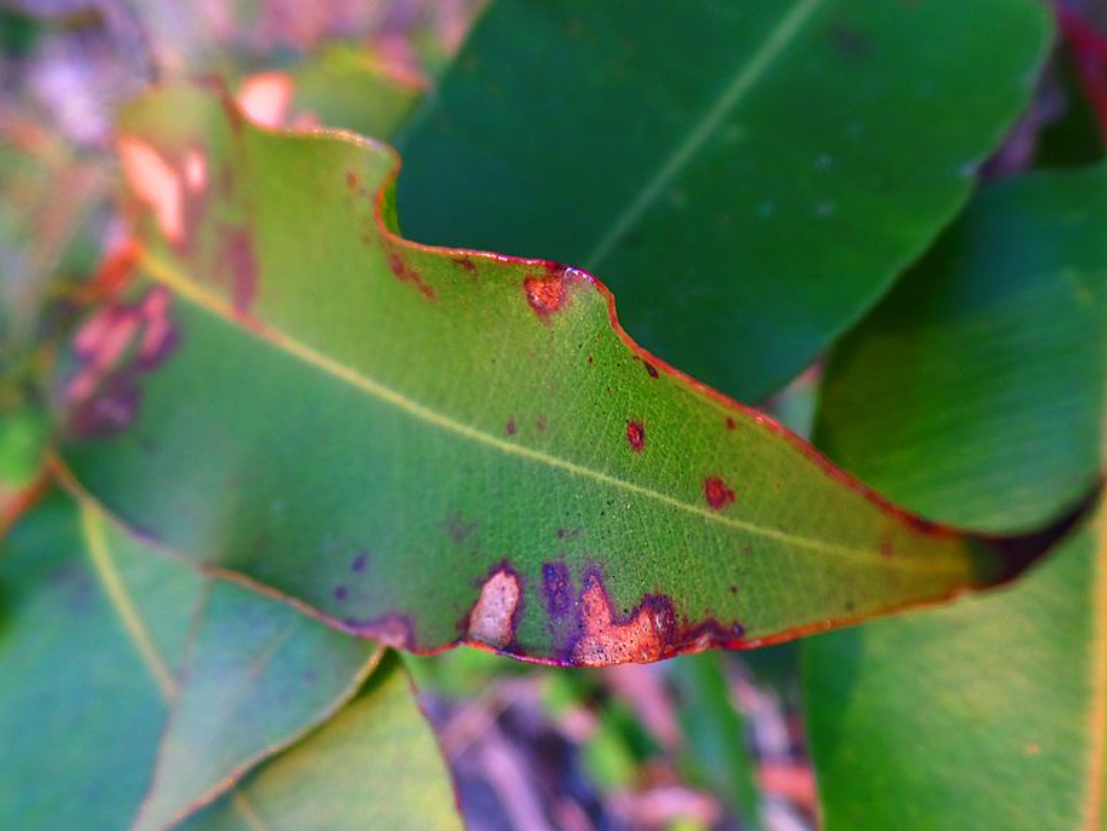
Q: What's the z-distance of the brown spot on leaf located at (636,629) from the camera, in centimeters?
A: 11
